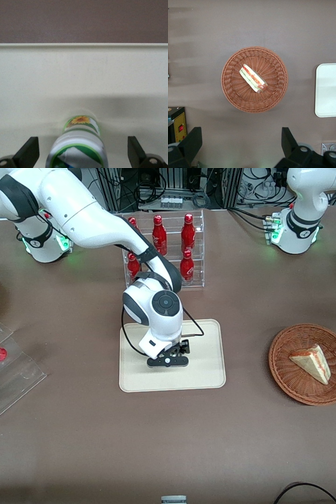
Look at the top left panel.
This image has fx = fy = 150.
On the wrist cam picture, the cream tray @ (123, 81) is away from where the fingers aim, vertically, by 2.0 inches up.
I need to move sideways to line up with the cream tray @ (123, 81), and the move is 2.0 inches to the right.
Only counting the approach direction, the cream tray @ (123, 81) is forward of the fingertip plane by 2.5 inches.
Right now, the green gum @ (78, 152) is 1.1 inches from the gripper tips.
